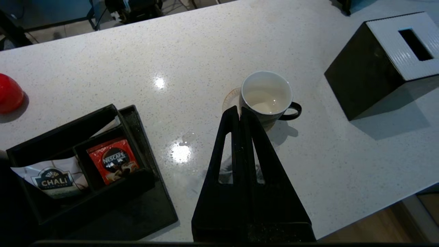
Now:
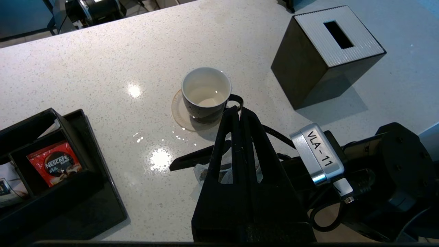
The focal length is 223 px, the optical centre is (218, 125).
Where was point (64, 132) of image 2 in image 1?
[124, 129]
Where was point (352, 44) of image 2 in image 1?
[431, 56]
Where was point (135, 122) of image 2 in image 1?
[185, 122]
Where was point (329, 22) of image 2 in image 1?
[405, 30]
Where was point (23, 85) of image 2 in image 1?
[78, 77]
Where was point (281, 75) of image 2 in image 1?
[337, 83]
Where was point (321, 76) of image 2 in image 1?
[393, 89]
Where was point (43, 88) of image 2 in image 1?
[96, 81]
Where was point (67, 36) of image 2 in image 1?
[119, 30]
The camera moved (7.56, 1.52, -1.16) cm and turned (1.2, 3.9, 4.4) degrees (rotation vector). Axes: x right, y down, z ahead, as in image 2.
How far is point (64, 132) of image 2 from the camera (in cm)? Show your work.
Match in image 1: (124, 129)
Lens distortion: small
Corrected for the turn = (124, 129) rotated by (-1.2, -3.9, -4.4) degrees = (106, 142)
Disparity in x = 106 - 64 = 42 px
Pixels from centre = 106 - 218 = -112 px
Depth = (focal length * move right - pixels from centre * move ahead) / disparity = (223 * 7.56 - (-112) * (-1.16)) / 42 = (1685.88 - 129.92) / 42 = 1555.96 / 42 = 37.0 cm
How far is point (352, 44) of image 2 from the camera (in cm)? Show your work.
Match in image 1: (431, 56)
Lens distortion: too large to triangulate
Estimated depth ≈ 39.4 cm
